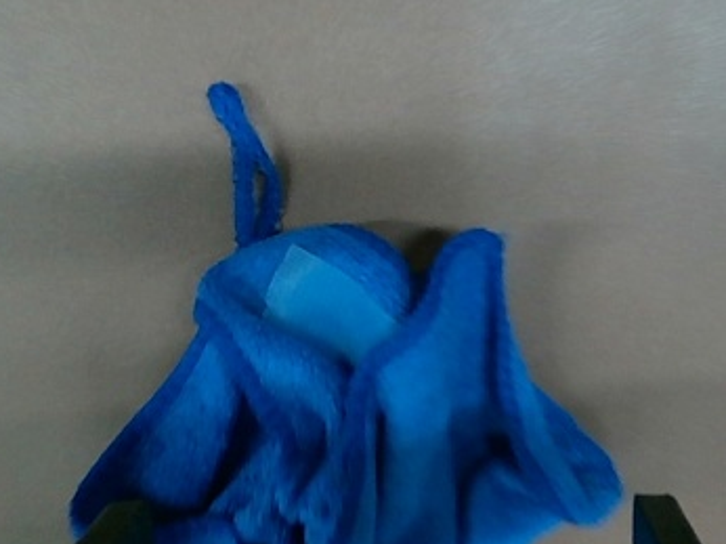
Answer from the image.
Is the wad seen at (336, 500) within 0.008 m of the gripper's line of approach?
no
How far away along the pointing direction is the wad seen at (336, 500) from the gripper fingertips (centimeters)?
2.8 cm
